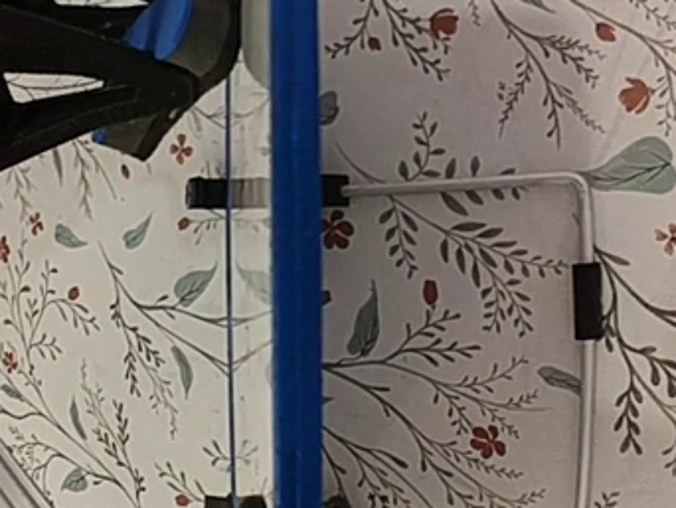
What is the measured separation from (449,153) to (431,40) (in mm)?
44

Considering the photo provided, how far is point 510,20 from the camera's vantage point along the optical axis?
0.229m

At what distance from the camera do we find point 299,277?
76mm

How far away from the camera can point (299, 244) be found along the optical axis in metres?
0.075

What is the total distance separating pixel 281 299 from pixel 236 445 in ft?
0.838

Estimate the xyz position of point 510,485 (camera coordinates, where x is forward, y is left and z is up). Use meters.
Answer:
(0.245, -0.067, -0.090)

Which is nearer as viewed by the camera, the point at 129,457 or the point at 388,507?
the point at 388,507

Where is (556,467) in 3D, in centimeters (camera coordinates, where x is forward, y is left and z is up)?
(23.5, -8.1, -8.0)

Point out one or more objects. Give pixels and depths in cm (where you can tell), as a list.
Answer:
- blue eraser block (178, 22): 16.5 cm
- white wire stand (580, 301)

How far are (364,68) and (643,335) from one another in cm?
14.7

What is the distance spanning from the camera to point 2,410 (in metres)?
0.425

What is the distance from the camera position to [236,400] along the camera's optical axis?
0.310 m

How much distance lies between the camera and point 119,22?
0.198 m

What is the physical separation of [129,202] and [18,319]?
0.137 m

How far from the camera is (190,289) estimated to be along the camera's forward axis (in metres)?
0.319

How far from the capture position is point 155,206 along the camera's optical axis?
32.7 cm

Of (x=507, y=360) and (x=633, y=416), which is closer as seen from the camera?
(x=633, y=416)

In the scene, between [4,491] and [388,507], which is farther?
[4,491]
